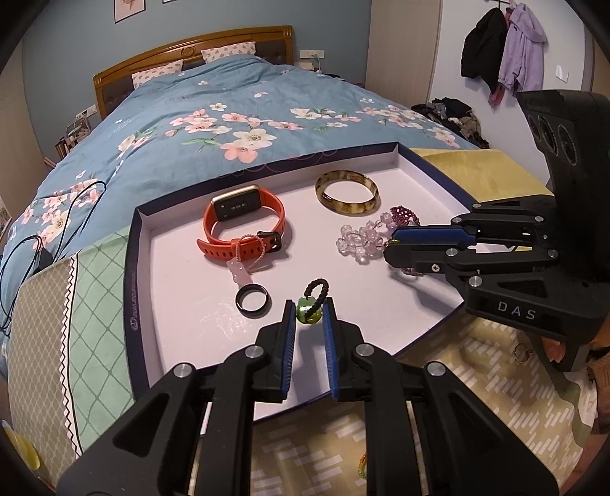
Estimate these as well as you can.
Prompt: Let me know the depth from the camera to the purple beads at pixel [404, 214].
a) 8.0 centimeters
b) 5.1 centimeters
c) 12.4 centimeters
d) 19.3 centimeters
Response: d)

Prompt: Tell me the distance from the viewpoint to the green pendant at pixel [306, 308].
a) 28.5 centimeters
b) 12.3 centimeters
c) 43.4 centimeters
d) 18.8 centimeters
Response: b)

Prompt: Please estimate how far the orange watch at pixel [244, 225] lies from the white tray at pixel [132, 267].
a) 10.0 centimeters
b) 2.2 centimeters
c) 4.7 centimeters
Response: a)

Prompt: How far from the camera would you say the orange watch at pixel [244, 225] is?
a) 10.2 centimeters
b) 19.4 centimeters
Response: b)

